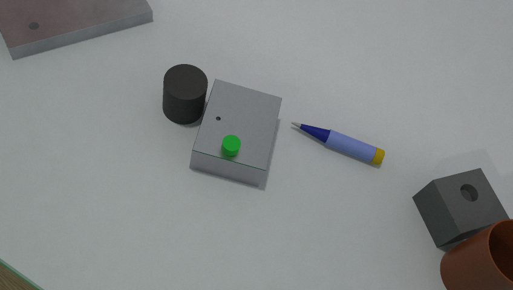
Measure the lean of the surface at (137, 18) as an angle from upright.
0°.
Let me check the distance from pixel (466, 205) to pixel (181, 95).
31.4cm.
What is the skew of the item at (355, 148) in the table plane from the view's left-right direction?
19°.
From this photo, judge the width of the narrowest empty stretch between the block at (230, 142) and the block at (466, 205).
17.3cm.
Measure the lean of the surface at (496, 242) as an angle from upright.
0°.
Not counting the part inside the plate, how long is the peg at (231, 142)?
1.1cm.
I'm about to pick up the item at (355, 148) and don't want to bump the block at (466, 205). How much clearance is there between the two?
5.1cm.
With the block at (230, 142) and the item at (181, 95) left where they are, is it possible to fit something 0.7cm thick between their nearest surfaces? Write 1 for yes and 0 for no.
0
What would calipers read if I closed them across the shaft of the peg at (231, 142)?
1.8cm.
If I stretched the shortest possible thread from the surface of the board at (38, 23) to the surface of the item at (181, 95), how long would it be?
10.6cm.
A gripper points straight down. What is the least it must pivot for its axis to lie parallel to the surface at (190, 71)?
90°.
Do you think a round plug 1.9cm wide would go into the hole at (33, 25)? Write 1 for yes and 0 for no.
0
